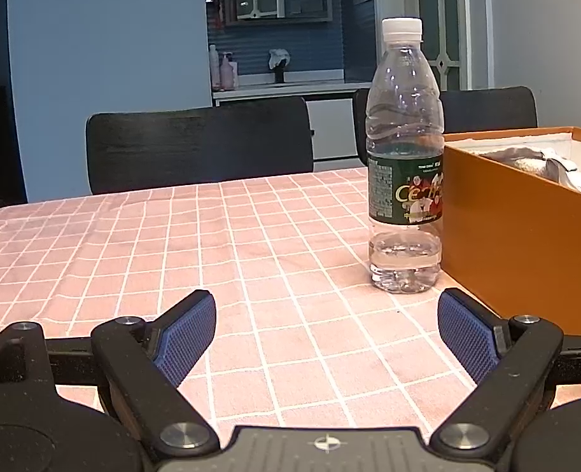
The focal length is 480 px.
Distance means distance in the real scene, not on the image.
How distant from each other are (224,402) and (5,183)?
3580mm

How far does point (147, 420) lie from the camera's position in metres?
0.067

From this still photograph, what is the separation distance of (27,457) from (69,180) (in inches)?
86.48

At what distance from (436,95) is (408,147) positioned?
0.050 metres

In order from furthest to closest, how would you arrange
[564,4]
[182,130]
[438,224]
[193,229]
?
[564,4] → [182,130] → [193,229] → [438,224]

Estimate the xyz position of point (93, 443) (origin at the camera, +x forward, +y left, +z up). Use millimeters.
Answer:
(58, 28, -29)

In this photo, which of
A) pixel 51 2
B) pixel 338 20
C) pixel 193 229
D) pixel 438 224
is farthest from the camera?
pixel 338 20

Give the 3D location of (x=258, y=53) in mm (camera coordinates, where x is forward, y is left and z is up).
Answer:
(2501, 187, 1007)

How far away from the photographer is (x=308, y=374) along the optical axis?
308 mm

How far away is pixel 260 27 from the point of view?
2456 millimetres

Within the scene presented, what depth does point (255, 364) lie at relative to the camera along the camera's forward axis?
1.050 feet

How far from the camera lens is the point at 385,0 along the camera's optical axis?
1.968 m

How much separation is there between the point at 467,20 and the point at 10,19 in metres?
1.888

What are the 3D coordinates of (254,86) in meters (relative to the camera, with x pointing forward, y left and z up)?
(2.488, 0.204, 0.802)

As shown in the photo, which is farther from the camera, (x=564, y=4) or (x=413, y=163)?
(x=564, y=4)

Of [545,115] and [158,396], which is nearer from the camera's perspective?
[158,396]

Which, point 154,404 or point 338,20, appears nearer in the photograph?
point 154,404

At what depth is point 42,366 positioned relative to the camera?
0.077m

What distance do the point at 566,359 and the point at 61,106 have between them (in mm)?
2171

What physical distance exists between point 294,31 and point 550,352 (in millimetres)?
2691

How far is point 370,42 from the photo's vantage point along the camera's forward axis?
219.4 centimetres

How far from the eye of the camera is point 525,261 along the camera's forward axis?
11.78 inches

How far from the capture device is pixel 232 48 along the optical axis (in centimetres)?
246.0
